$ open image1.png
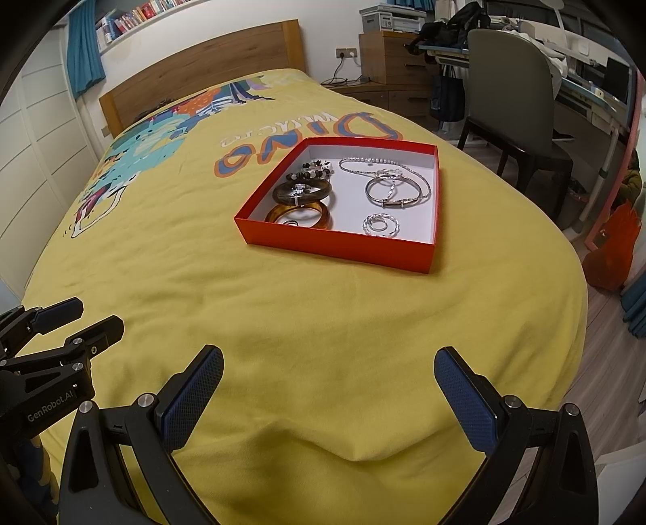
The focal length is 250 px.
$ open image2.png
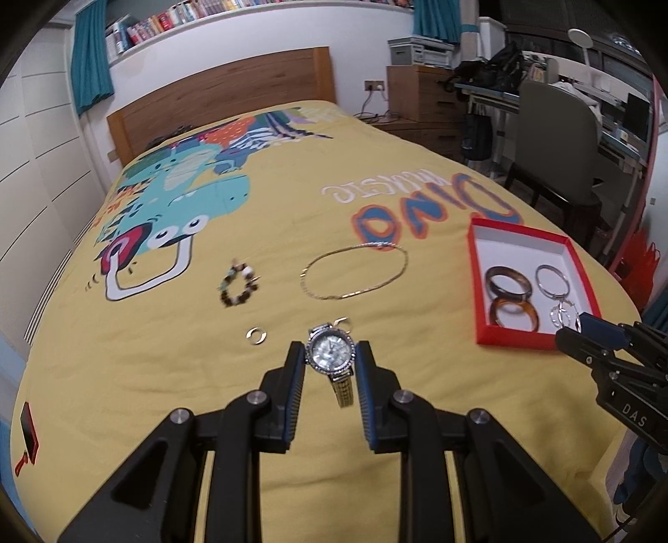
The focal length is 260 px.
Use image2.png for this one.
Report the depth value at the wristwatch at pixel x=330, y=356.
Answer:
110 millimetres
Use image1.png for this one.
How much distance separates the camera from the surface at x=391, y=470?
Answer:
124 millimetres
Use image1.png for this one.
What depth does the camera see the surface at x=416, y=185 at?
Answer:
293 millimetres
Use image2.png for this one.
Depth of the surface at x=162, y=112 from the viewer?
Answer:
1110 millimetres
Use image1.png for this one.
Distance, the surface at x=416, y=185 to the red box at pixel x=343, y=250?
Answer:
153 millimetres
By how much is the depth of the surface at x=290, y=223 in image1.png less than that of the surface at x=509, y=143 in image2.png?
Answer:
1039 millimetres
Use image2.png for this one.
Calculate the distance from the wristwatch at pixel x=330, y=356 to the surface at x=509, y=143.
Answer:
2046 millimetres
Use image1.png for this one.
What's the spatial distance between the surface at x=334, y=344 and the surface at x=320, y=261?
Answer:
86 millimetres
